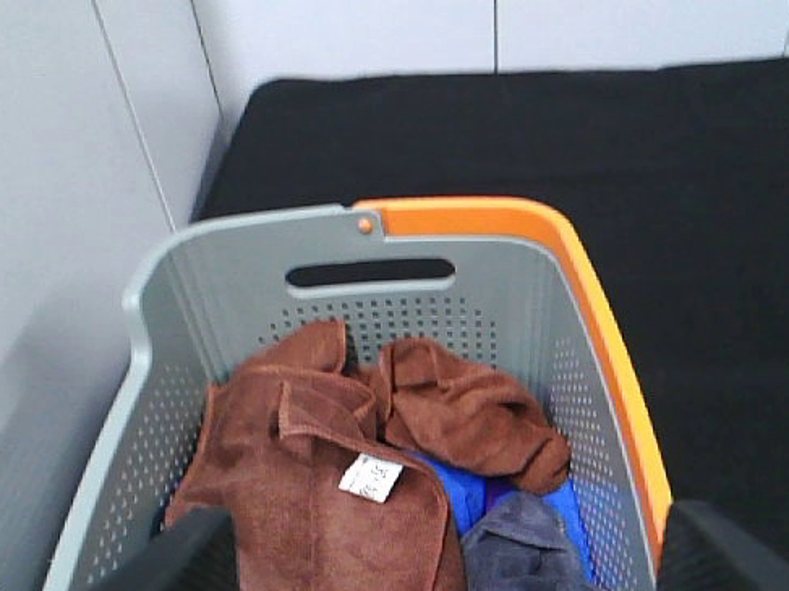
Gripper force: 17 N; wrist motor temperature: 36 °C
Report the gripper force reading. 17 N
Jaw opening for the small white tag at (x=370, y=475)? 29mm
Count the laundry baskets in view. One
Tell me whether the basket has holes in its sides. Yes, it does.
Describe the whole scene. A grey perforated basket with an orange handle holds brown, blue and dark grey cloths, and one brown cloth has a white label. A black surface lies behind and beside it, with pale panels at the left and back. Blurry dark shapes show at the bottom corners of the view.
